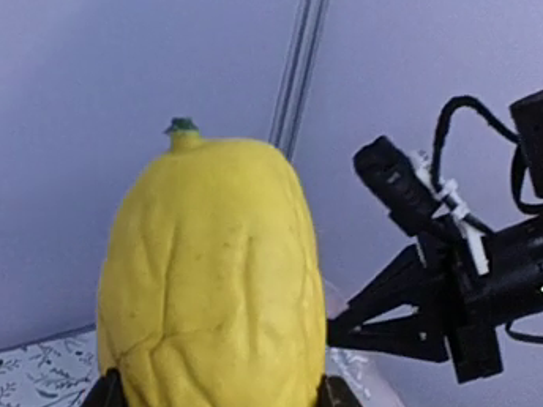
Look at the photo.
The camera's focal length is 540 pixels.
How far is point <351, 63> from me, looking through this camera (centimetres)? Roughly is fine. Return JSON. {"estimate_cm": 75}
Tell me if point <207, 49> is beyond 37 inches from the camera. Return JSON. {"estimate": false}
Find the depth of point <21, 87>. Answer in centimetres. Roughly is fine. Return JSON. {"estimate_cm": 51}
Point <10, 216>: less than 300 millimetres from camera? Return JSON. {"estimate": false}
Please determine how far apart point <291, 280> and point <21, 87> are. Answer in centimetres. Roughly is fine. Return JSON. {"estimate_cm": 51}
